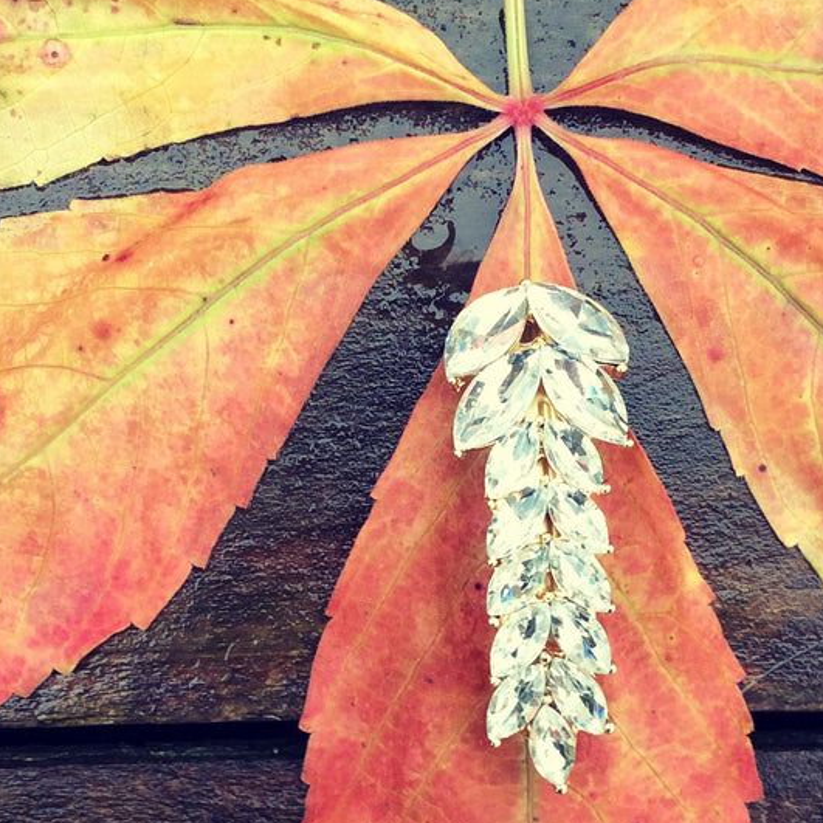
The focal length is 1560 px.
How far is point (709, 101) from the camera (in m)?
0.167
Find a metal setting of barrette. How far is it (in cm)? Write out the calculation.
Position in the image: (544, 502)
Edges: (529, 281), (560, 788)
Size in the image = √((560 − 529)² + (788 − 281)²) = 508 px
Physical size ≈ 4.8 cm
Depth = focal length × physical size / size in the image = 1560 × 4.8 / 508 = 14.7 cm
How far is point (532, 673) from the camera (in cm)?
14.9
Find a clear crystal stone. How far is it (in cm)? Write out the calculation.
Position in the image: (578, 324)
Edges: (526, 285), (628, 360)
Size in the image = √((628 − 526)² + (360 − 285)²) = 127 px
Physical size ≈ 1.2 cm
Depth = focal length × physical size / size in the image = 1560 × 1.2 / 127 = 14.7 cm
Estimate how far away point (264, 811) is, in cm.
18.1
